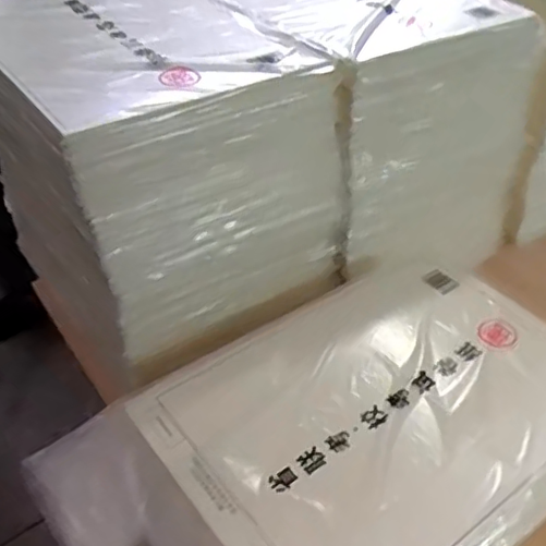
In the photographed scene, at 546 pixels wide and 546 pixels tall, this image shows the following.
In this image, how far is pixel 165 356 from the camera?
0.70 m

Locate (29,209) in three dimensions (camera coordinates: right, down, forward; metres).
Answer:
(-0.325, -0.084, 0.877)

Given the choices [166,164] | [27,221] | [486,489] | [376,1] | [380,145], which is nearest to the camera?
[486,489]

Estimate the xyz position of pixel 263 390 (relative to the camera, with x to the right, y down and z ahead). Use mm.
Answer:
(-9, 106, 577)

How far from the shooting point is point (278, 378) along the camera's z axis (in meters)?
0.58

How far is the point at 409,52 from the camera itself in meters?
0.63

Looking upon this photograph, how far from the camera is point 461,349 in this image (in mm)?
605

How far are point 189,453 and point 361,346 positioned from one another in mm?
190

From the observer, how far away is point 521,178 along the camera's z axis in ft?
2.85

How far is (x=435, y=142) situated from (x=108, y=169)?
0.37 meters

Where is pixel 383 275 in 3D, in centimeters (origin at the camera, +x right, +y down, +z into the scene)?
(12.0, 0.3, 69.5)

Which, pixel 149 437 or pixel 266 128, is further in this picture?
pixel 266 128

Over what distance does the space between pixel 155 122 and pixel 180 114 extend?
0.077ft

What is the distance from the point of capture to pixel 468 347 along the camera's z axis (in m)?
0.61

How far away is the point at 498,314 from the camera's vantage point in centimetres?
63.8

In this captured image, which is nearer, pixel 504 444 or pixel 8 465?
pixel 504 444

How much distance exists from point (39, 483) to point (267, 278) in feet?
1.04

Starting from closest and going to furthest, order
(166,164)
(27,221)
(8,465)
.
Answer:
(166,164), (27,221), (8,465)

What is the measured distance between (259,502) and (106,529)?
0.389 ft

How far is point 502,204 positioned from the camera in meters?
0.85

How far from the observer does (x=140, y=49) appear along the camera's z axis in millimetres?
646

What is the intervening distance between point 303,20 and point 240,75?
0.524ft

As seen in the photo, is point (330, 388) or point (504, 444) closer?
point (504, 444)
